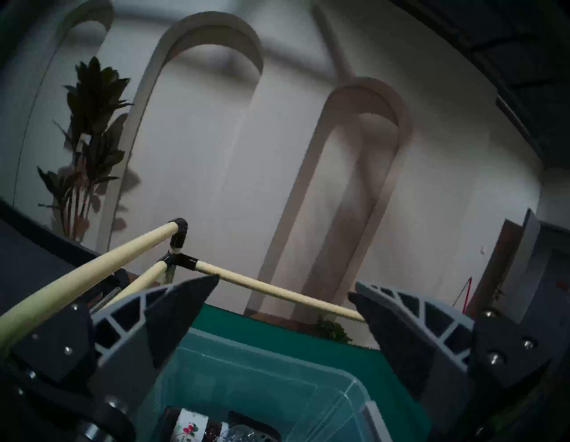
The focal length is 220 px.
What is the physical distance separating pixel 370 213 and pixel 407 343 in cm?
218.2

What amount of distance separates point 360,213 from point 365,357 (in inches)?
63.85

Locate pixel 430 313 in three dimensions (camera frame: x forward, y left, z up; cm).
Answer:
(6.9, -5.2, -3.3)

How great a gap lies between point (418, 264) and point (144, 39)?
311.5 cm

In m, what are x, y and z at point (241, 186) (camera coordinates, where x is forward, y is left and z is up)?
(1.646, 0.312, 0.250)

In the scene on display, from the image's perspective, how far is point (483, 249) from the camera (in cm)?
247.7

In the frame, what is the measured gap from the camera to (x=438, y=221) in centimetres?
201.2

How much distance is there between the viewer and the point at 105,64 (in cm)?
128.9

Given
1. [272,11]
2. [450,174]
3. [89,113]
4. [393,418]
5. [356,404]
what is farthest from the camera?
[450,174]

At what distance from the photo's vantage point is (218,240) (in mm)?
1708

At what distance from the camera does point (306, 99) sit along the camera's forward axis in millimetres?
1590

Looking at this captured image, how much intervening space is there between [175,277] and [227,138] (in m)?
1.230

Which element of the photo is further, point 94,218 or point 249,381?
point 94,218

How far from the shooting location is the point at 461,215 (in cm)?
205.7

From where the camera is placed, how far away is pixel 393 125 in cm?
194.7

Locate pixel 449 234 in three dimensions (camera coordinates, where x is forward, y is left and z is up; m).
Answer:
(2.074, -1.750, -0.160)

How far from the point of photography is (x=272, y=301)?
2017 mm

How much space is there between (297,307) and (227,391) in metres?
1.927

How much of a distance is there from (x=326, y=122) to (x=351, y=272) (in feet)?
4.631

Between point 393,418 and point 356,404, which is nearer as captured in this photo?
point 356,404

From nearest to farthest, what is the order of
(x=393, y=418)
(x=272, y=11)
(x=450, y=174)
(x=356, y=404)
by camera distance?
(x=356, y=404) < (x=393, y=418) < (x=272, y=11) < (x=450, y=174)

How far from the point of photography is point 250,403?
0.939 ft
